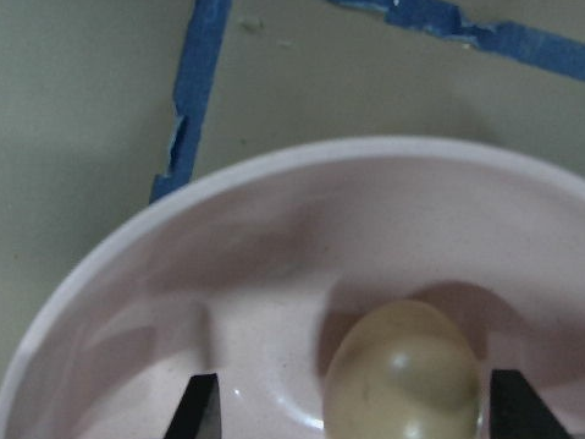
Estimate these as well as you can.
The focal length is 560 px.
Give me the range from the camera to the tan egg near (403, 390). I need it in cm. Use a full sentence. The tan egg near (403, 390) lies at roughly 14.2 centimeters from the camera.
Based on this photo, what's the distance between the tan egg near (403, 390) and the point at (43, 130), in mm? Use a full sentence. Taking depth into account, the tan egg near (403, 390) and the point at (43, 130) are 119 millimeters apart.
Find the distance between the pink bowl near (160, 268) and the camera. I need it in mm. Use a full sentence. The range from the camera to the pink bowl near (160, 268) is 156 millimeters.
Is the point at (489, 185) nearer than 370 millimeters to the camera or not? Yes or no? Yes.
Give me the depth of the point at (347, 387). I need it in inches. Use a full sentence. The point at (347, 387) is at a depth of 5.9 inches.
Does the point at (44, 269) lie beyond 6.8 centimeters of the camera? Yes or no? Yes.
